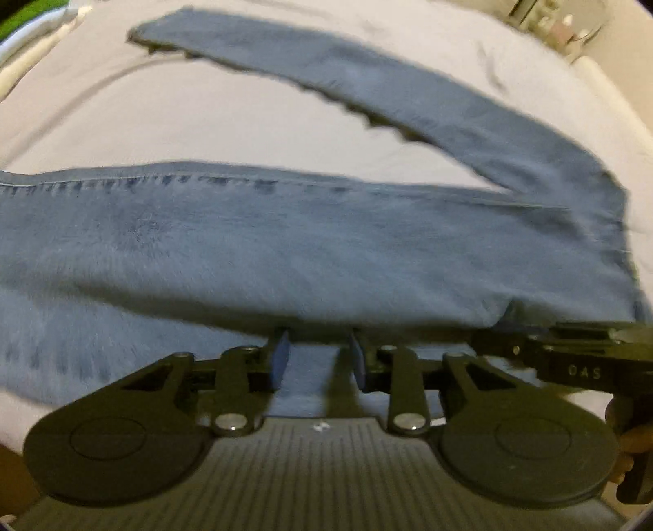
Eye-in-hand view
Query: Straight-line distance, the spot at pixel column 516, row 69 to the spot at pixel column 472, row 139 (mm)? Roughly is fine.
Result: around 534 mm
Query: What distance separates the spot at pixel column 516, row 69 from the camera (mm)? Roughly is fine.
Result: around 562 mm
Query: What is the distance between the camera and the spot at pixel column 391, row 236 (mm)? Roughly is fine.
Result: around 186 mm
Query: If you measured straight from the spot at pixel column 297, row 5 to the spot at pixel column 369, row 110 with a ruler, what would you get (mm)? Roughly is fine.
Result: around 366 mm
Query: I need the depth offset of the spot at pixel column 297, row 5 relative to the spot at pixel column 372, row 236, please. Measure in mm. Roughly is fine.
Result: around 240 mm
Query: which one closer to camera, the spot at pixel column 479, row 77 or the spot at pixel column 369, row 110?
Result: the spot at pixel column 369, row 110
